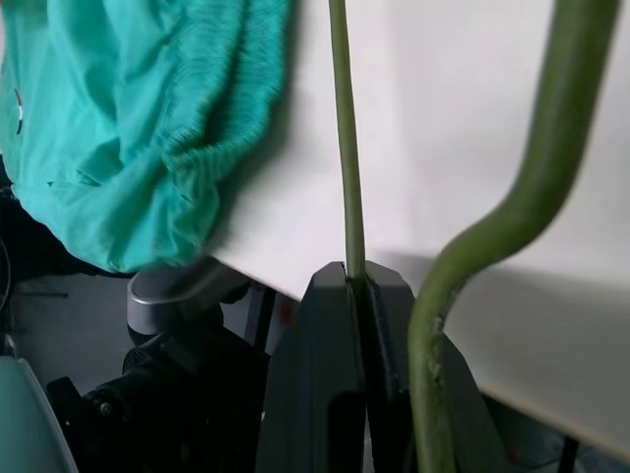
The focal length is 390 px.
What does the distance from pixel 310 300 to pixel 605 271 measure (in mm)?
69

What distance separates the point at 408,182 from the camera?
117 millimetres

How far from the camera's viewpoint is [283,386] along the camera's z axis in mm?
62

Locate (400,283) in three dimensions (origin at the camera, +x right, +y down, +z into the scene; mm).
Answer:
(18, 10, 80)

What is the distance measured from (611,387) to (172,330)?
12.70 inches

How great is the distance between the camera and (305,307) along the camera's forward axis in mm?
74

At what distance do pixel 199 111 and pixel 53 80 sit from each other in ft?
0.49

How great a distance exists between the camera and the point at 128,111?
0.17m

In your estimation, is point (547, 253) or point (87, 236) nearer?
point (547, 253)

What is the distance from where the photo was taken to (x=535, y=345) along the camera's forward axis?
9.8cm

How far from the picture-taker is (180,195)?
0.480 ft

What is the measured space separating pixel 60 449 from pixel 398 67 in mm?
240

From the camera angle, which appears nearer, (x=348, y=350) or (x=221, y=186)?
(x=348, y=350)

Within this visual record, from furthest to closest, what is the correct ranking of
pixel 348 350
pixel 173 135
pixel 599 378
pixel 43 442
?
1. pixel 43 442
2. pixel 173 135
3. pixel 599 378
4. pixel 348 350

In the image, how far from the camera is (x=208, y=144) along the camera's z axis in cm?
13.9

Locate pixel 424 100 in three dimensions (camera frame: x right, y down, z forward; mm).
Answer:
(33, -40, 113)

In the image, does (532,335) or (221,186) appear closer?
(532,335)

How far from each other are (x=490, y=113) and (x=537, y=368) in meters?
0.07

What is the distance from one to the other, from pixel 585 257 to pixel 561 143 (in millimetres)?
58

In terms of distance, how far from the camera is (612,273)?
0.09 meters

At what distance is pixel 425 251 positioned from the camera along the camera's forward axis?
0.11m

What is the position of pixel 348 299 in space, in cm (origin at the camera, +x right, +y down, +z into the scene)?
(0.7, 1.2, 7.5)

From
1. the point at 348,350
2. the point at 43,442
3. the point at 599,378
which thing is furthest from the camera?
the point at 43,442
